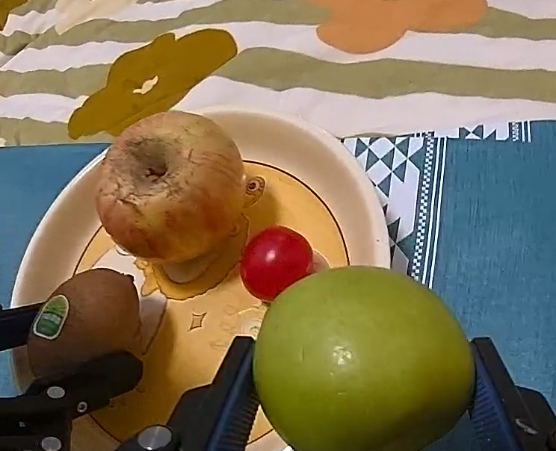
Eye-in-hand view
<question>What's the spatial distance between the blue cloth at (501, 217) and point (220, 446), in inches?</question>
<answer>about 6.7 inches</answer>
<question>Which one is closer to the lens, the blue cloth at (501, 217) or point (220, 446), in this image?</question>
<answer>point (220, 446)</answer>
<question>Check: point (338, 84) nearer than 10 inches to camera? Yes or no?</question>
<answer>no</answer>
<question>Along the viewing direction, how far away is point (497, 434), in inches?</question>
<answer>about 3.1 inches</answer>
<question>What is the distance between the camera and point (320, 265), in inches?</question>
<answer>about 8.2 inches</answer>
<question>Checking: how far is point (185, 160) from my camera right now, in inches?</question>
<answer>about 7.6 inches</answer>
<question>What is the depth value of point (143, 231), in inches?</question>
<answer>about 7.5 inches</answer>
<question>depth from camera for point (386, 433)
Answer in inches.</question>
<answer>about 3.5 inches</answer>
